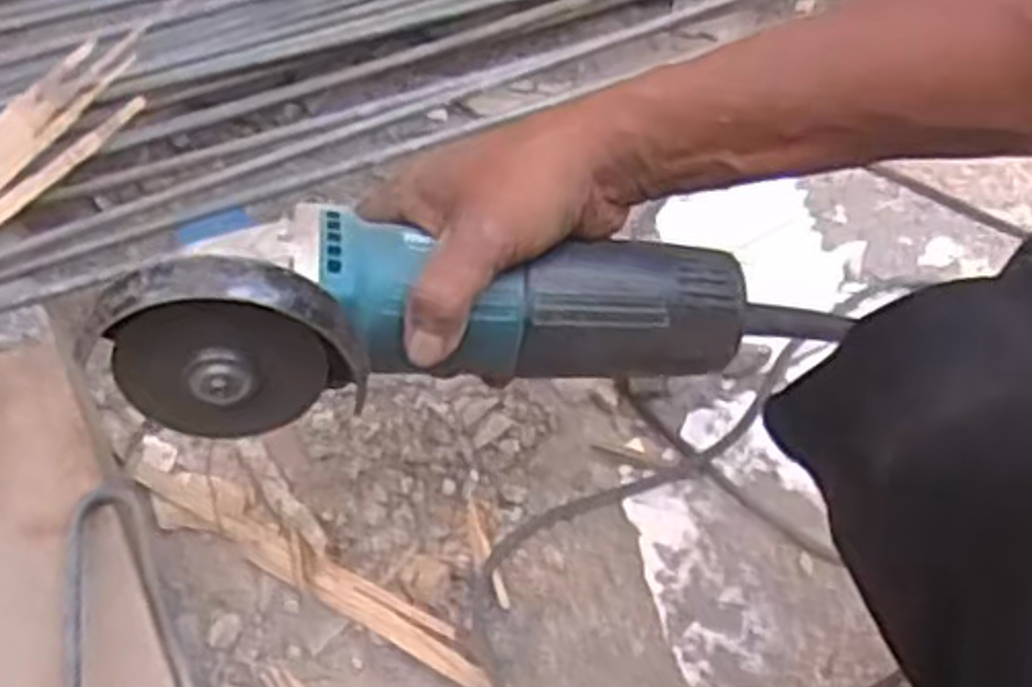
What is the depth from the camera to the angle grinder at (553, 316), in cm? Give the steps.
Opposite edges: (142, 417), (850, 321)
Physical size parallel to the image plane: about 30.0 cm
Apparent size = sqrt((850 - 142)^2 + (417 - 321)^2) = 714 px
Focal length: about 1160 px
Distance = focal length * physical size / apparent size = 1160 * 30.0 / 714 = 48.7 cm
